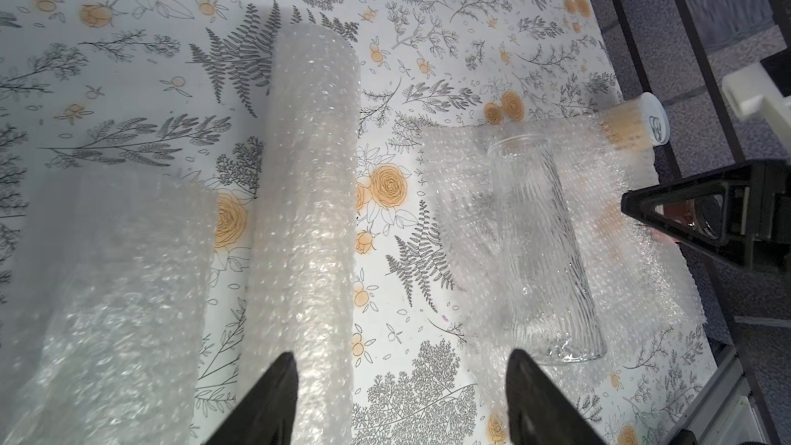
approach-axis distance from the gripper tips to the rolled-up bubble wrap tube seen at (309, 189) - 13 cm
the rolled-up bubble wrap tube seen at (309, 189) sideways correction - left 6 cm
